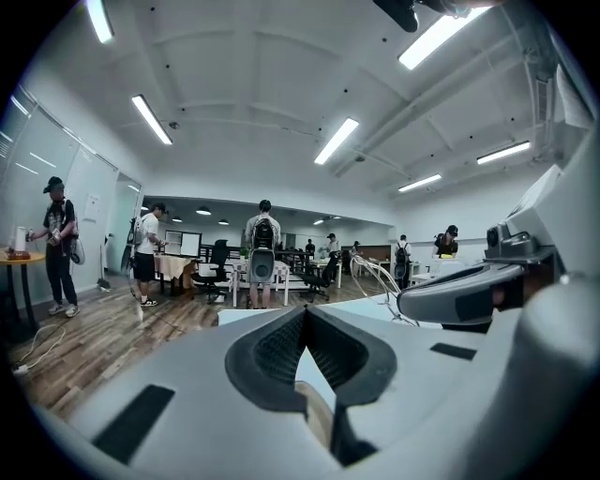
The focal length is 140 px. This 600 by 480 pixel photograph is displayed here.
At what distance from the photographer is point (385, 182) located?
379.9 cm

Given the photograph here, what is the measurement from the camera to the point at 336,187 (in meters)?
3.93

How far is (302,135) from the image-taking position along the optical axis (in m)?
2.69

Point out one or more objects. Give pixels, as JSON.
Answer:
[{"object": "case", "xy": [319, 416]}, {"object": "glasses", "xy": [382, 280]}]

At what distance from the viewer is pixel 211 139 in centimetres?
265.9

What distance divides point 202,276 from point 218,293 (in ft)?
1.85

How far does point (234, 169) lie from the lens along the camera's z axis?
306.9 cm

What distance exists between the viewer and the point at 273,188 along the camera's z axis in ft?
11.01

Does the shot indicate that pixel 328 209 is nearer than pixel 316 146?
No

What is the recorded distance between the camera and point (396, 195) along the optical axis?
4.47m

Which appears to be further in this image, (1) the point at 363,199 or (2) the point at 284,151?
(1) the point at 363,199

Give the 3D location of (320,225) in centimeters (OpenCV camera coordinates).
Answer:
(66.9, -46.0, 519.2)

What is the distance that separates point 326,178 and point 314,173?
387mm

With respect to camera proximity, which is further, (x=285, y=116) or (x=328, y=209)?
(x=328, y=209)

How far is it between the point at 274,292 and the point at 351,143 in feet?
12.45

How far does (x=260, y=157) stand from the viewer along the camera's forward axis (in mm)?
3262

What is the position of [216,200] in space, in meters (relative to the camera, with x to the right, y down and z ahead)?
(-2.003, -0.880, 2.944)

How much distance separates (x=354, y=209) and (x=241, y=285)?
12.312 ft
